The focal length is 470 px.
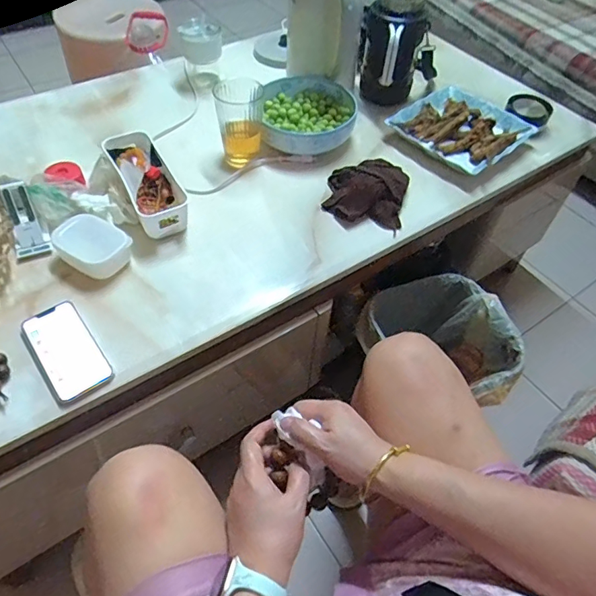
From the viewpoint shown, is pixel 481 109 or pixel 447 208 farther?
pixel 481 109

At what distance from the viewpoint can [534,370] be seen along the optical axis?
1.409m

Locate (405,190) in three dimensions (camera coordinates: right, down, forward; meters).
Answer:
(0.186, -0.187, 0.815)

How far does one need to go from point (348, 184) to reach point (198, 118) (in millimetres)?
362

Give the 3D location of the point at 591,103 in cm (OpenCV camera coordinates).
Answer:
(81.4, -54.0, 130.5)

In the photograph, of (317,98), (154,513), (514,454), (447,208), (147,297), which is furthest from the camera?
(514,454)

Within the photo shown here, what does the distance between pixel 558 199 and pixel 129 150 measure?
1268mm

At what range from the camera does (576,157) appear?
132.2 cm

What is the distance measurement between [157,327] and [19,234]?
0.895ft

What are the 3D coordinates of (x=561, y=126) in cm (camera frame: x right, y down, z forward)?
(53.1, -34.7, 95.1)

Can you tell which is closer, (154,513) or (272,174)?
(154,513)

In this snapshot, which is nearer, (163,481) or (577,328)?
(163,481)

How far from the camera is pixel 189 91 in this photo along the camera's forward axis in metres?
1.004

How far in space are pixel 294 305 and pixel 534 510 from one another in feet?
1.374

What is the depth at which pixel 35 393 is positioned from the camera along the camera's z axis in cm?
58.0

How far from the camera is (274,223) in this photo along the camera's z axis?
77.9cm

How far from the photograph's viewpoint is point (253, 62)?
1.089 meters

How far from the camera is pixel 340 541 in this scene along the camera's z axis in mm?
900

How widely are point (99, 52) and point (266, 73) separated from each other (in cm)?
52.7

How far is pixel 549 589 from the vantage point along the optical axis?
0.385 metres

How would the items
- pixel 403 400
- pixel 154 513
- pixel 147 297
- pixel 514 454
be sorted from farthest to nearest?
pixel 514 454
pixel 147 297
pixel 403 400
pixel 154 513

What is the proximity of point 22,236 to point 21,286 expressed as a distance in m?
0.088

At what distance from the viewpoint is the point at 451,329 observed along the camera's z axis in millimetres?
962
